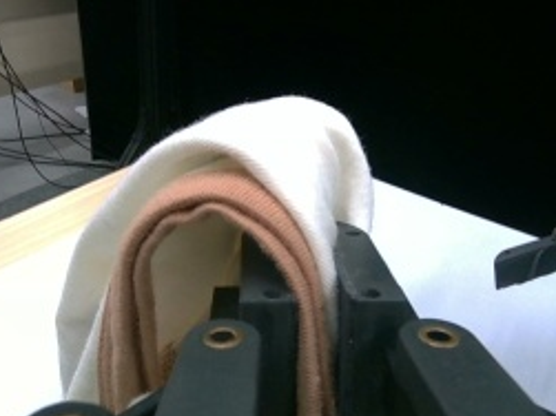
Of the two, the surface at (103,222) and the surface at (424,180), which is closest to the camera? Reply in plain English.

The surface at (103,222), I think.

Of the two, the surface at (448,357) and the surface at (149,279), which is closest to the camera? Reply in plain English.

The surface at (448,357), I think.

Of the two, the surface at (91,186) and the surface at (359,91), which is closest to the camera? Reply in plain English.

The surface at (91,186), I think.

